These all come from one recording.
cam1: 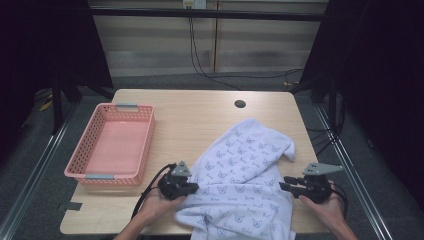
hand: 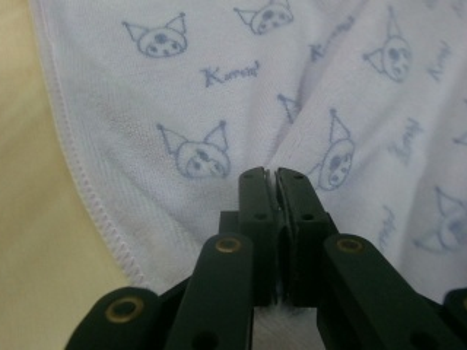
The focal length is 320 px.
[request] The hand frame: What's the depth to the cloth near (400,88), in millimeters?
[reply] 159
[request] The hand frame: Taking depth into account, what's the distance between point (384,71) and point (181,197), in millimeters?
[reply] 125
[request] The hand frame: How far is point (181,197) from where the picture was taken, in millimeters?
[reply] 98
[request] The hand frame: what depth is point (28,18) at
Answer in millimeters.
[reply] 145
